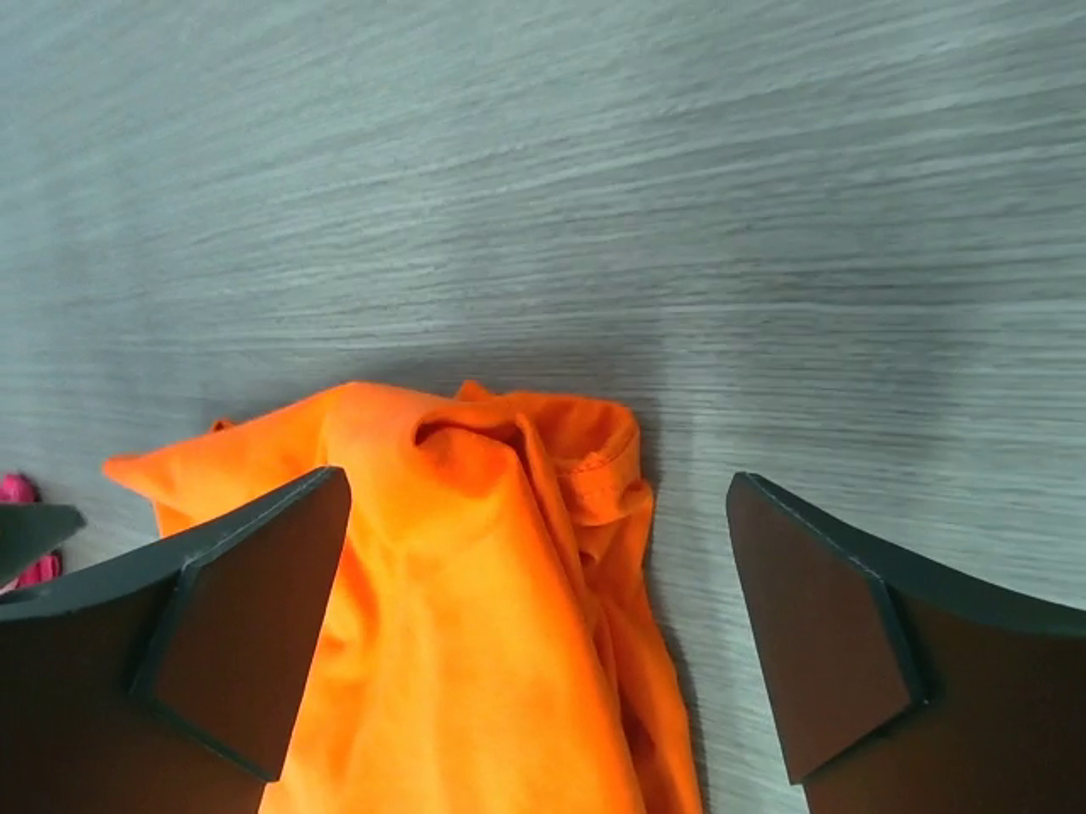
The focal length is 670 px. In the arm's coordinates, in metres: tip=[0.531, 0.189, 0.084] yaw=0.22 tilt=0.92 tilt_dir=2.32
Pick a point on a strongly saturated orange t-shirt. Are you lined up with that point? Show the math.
Strongly saturated orange t-shirt: at (492, 677)
Spot straight below the gripper: (605, 461)
Error right in the image ~ -0.034 m
Error up in the image ~ -0.070 m
Image right, in the arm's axes = (cos(yaw), sin(yaw)) = (cos(0.22), sin(0.22)) = (0.976, 0.218)
Image up, in the arm's axes = (-sin(yaw), cos(yaw)) = (-0.218, 0.976)
Move = error right * image right + error up * image up = -0.034 * (0.976, 0.218) + (-0.070) * (-0.218, 0.976) = (-0.018, -0.076) m
Target = tip + move = (0.531, 0.189) + (-0.018, -0.076) = (0.513, 0.113) m
Distance to move = sqrt((-0.018)**2 + (-0.076)**2) = 0.078 m
Lined up (within 0.02 m)? 0.078 >= 0.02, so no
